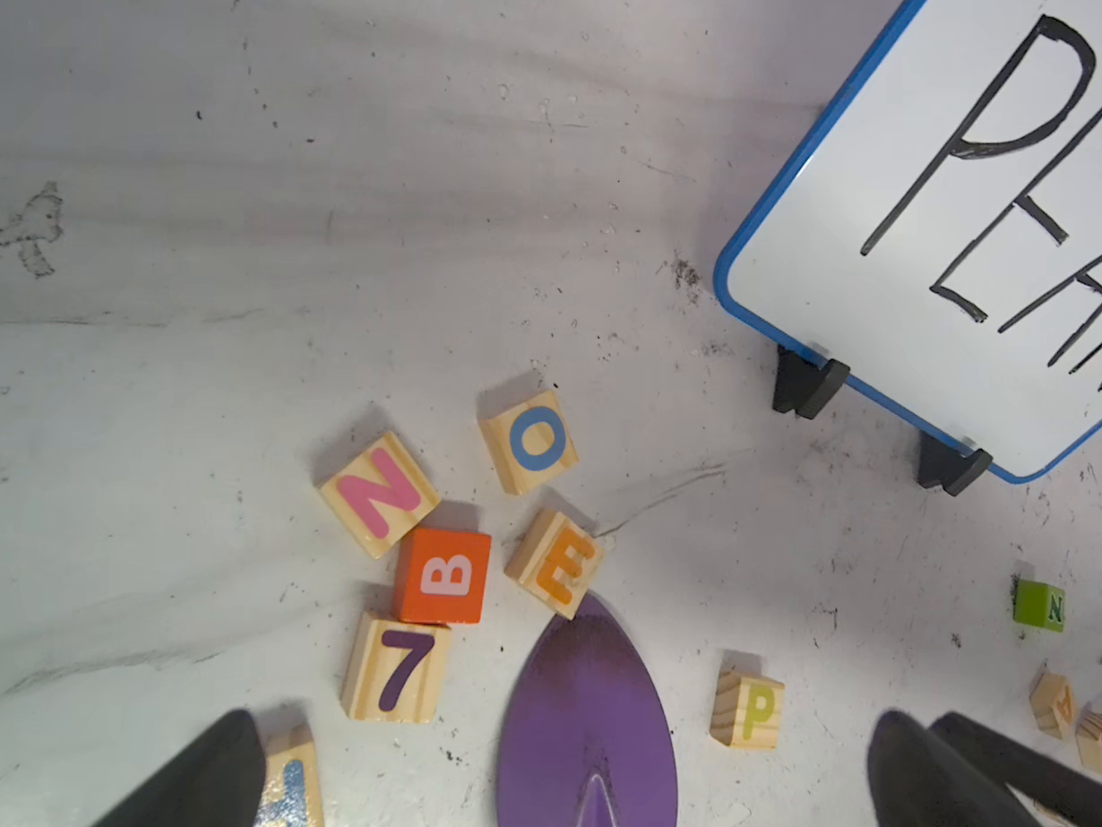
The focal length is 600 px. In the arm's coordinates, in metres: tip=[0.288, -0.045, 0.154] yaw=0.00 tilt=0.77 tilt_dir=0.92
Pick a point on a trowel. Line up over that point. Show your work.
Trowel: pixel (584, 750)
Spot straight below the gripper: (377, 599)
Gap right in the image ≈ 0.074 m
Gap up in the image ≈ -0.056 m
Image right, in the arm's axes = (cos(yaw), sin(yaw)) = (cos(0.00), sin(0.00)) = (1.000, 0.000)
Image up, in the arm's axes = (-sin(yaw), cos(yaw)) = (0.000, 1.000)
Move = gap right * image right + gap up * image up = 0.074 * (1.000, 0.000) + (-0.056) * (0.000, 1.000) = (0.074, -0.056) m
New position = tip + move = (0.288, -0.045) + (0.074, -0.056) = (0.362, -0.101) m
Length of the move = sqrt(0.074^2 + (-0.056)^2) = 0.093 m
Lined up before moving (within 0.02 m)? 0.093 >= 0.02, so no
